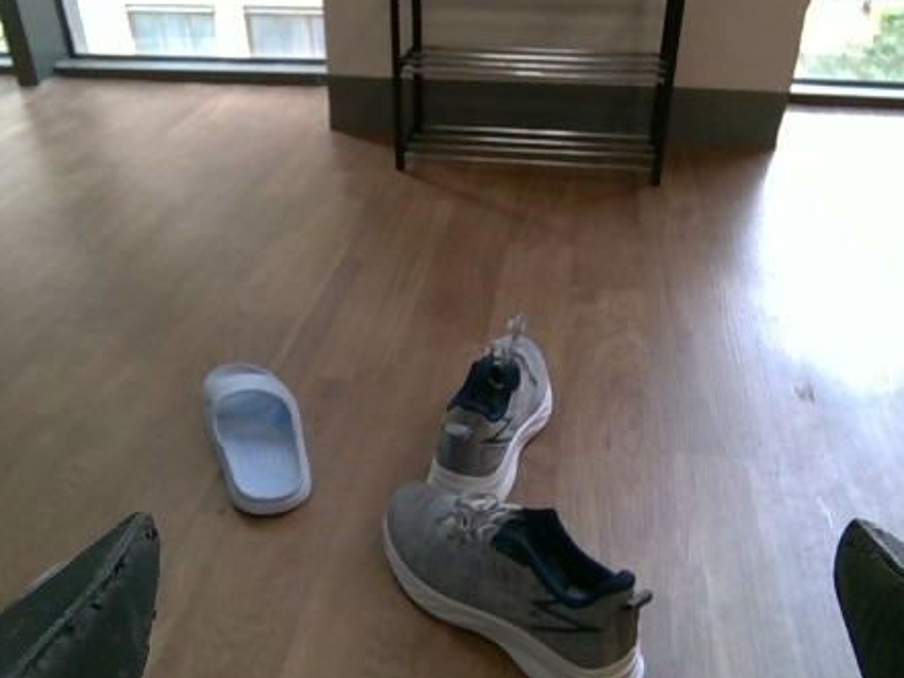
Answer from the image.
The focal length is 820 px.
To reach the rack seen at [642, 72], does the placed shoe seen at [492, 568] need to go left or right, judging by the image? right
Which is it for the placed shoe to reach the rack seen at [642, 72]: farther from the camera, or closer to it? farther
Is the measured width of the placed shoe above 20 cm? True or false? false
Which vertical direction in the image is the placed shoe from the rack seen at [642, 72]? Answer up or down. down
